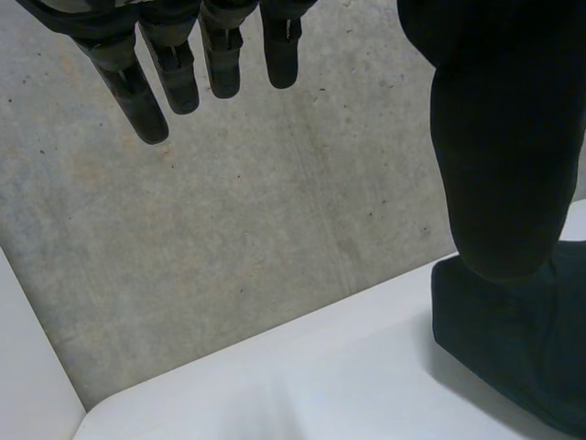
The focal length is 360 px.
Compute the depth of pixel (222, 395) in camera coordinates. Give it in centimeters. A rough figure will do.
58cm

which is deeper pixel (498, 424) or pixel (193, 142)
Pixel (193, 142)

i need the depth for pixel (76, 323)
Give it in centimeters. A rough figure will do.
67cm

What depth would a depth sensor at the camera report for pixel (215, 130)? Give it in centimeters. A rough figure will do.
68cm

